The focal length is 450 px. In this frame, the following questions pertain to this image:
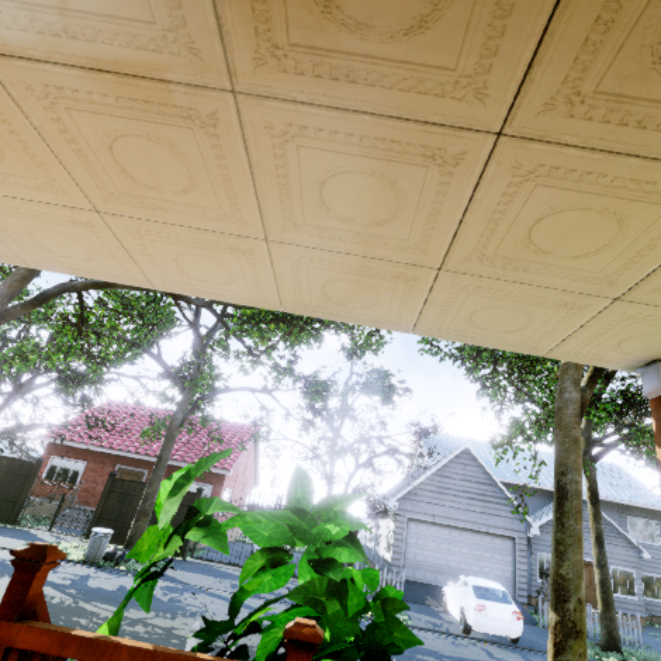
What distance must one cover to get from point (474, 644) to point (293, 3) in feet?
53.7

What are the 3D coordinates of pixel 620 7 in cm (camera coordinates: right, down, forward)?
(79, -88, 111)

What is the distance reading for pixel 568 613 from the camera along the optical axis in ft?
22.7

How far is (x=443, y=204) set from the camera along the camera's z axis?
78.2 inches

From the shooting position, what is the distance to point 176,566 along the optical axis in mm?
17368

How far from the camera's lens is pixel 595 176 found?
166cm

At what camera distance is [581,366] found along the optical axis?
827 centimetres

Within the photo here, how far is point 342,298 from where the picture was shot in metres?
3.08

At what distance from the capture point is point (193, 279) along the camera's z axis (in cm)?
325

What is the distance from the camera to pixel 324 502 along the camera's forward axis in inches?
161

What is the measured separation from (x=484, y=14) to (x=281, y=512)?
2.70 meters

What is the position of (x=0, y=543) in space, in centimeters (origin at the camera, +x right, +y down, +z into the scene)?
(-1079, 690, 1608)

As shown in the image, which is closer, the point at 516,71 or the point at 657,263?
the point at 516,71

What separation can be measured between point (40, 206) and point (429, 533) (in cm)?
2183

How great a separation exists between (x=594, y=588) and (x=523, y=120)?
30.5 metres

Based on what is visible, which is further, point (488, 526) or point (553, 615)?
point (488, 526)

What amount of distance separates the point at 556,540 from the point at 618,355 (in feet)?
18.3

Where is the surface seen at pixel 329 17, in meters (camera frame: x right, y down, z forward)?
(0.00, -0.96, 1.30)

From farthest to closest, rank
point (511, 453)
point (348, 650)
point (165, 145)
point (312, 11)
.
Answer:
point (511, 453), point (348, 650), point (165, 145), point (312, 11)

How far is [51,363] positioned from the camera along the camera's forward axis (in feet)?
45.2

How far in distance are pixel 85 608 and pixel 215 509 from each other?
958 centimetres

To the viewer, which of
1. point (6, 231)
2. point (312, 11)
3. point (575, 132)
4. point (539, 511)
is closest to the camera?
point (312, 11)
